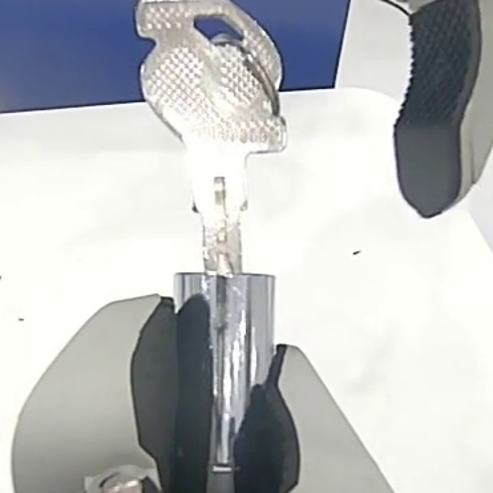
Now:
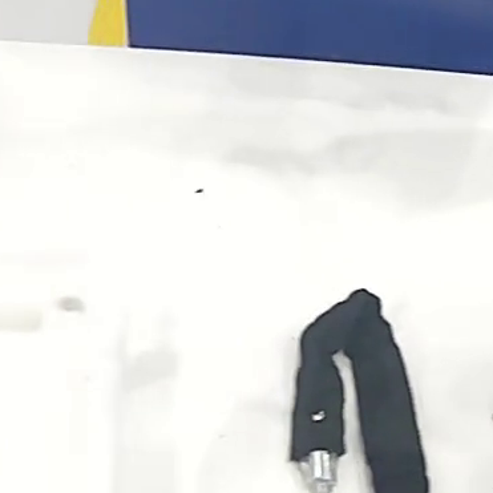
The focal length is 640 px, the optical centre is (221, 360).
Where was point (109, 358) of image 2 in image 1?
out of view
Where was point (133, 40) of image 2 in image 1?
out of view
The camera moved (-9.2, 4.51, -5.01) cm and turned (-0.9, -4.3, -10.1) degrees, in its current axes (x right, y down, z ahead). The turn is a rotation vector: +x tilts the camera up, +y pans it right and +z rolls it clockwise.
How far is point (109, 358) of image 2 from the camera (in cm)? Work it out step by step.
In image 1: out of view, so can't triangulate
Estimated depth ≈ 36.5 cm
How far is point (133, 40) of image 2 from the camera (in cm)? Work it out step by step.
In image 1: out of view, so can't triangulate
Estimated depth ≈ 68.8 cm
